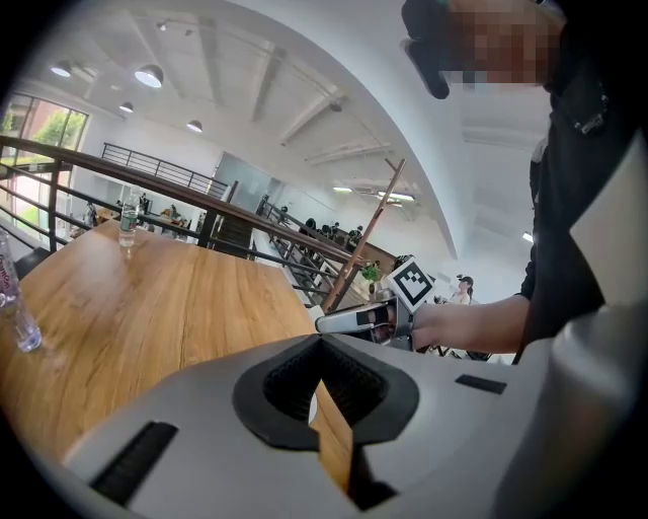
Input: Tell me the distance from the camera to pixel (x=458, y=308). No need to be exact. Tell me briefly.
Output: Somewhere near 0.2 m.
Input: Estimate how far from the lens pixel (x=297, y=152) is. No need to be exact. Tell me briefly.
Output: Maybe 4.7 m.
Input: How far are pixel (x=355, y=381) and pixel (x=463, y=246) from each other? No need to be exact. Tell me briefly.
Output: Approximately 4.1 m.
Input: pixel (x=463, y=246) vs pixel (x=355, y=381), which is further away
Tell me briefly.
Output: Pixel (x=463, y=246) sits farther back.
Input: How far into the scene is pixel (x=218, y=330), counting from the camera? No need to be exact. Tell me briefly.
Output: Depth: 0.3 m.
Input: Depth of pixel (x=270, y=186) from the viewer? No need to be exact. Tell me briefly.
Output: 5.1 m.
Input: What's the as-the-crow-flies distance from pixel (x=270, y=186) to pixel (x=218, y=330)? No need to be exact. Tell me briefly.
Output: Close to 5.7 m.
